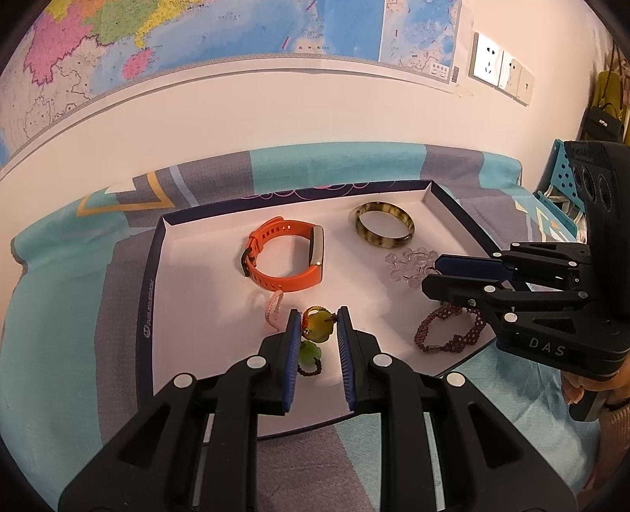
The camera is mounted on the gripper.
Tell which is farther away: the spot at (x=359, y=342) or the spot at (x=432, y=120).

spot at (x=432, y=120)

Not the pixel distance, the real one: how far is the spot at (x=460, y=225) from the spot at (x=421, y=62), in centimetres? Just the number.

23.0

Guess how far the spot at (x=162, y=368) is from the lens. Answer in centimetres. Just the number.

11.8

Is the spot at (x=421, y=62) in front of the spot at (x=419, y=286), as seen from the camera?

no

Say the depth of the spot at (x=234, y=203). Answer in centimetres. Just the number.

20.6

How far does the camera sit from the spot at (x=460, y=225), in centimetres? Just the number.

22.9

